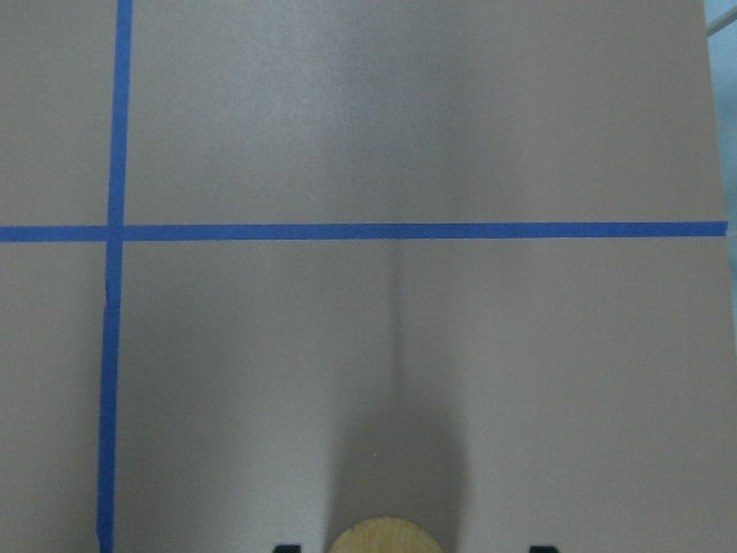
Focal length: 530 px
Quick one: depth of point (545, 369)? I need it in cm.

34.1 cm from the camera.

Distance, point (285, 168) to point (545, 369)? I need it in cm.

21.2 cm

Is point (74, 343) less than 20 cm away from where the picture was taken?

no

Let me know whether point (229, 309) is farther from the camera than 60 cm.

no

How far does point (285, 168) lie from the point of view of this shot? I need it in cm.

I'd estimate 34.6 cm.

